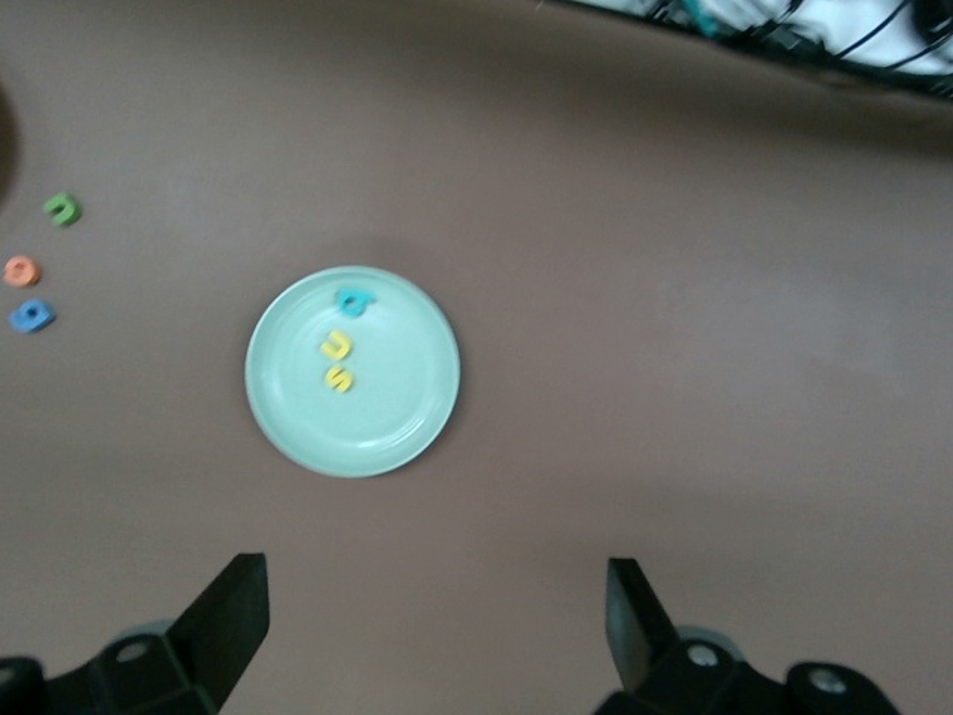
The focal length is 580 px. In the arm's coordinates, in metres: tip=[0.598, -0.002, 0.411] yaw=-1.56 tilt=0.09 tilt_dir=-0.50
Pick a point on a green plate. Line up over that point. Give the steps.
Green plate: at (365, 431)
Going straight down, the gripper lands at: (446, 408)
Offset right in the image ≈ -0.080 m
Offset up in the image ≈ -0.022 m
Image right, in the arm's axes = (cos(yaw), sin(yaw)) = (cos(-1.56), sin(-1.56)) = (0.011, -1.000)
Image up, in the arm's axes = (-sin(yaw), cos(yaw)) = (1.000, 0.011)
Move = offset right × image right + offset up × image up = -0.080 × (0.011, -1.000) + (-0.022) × (1.000, 0.011) = (-0.023, 0.080) m
Goal = tip + move = (0.598, -0.002) + (-0.023, 0.080) = (0.575, 0.078) m
Length of the move = √((-0.023)² + 0.080²) = 0.083 m
Lined up already (within 0.02 m)? 0.083 ≥ 0.02, so no
